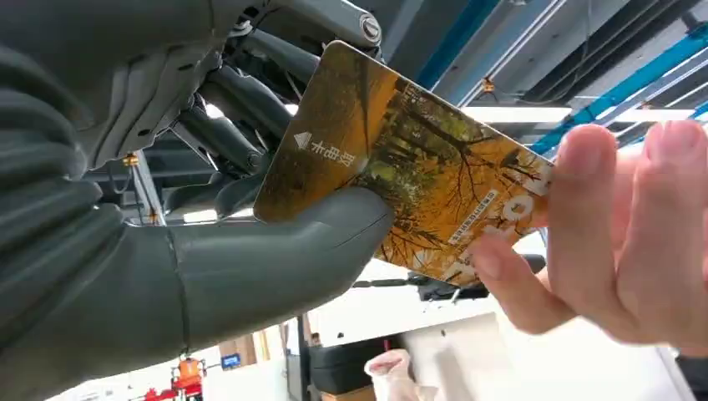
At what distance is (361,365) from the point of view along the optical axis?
902 millimetres

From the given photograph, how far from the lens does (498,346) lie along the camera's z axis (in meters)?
0.65

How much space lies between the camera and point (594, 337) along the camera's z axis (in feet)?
1.28

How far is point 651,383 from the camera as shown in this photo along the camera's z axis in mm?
383
